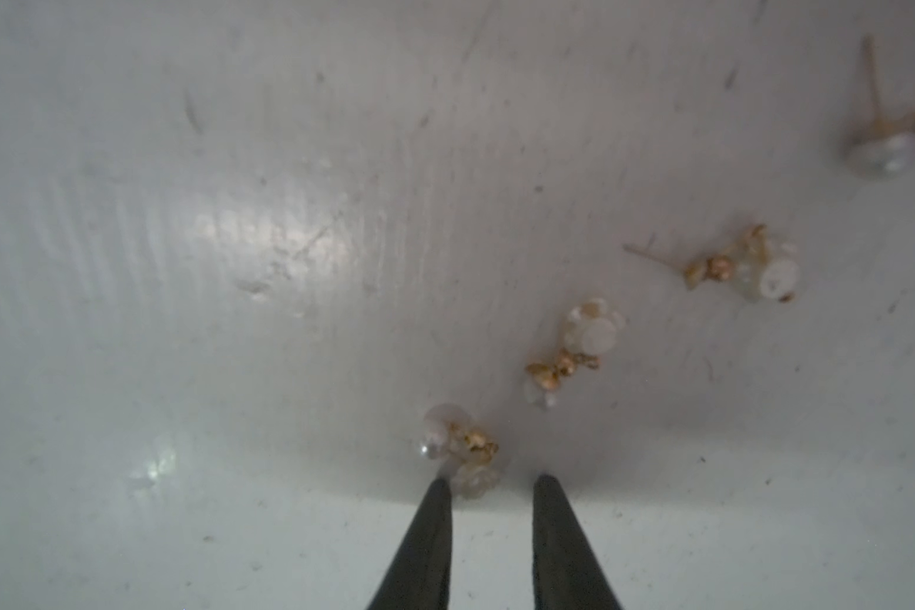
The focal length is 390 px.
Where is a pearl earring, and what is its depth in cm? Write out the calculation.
Position in the image: (593, 324)
Endpoints: (533, 403), (610, 306)
Size in the image = sqrt((610 - 533)^2 + (403 - 306)^2) = 124 px
True size ≈ 2.5 cm
Depth = focal length * true size / size in the image = 390 * 2.5 / 124 = 7.9 cm
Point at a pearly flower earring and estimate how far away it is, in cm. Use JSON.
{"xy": [452, 439], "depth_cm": 8.6}
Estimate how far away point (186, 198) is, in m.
0.062
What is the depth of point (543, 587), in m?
0.081
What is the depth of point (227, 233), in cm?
6.5
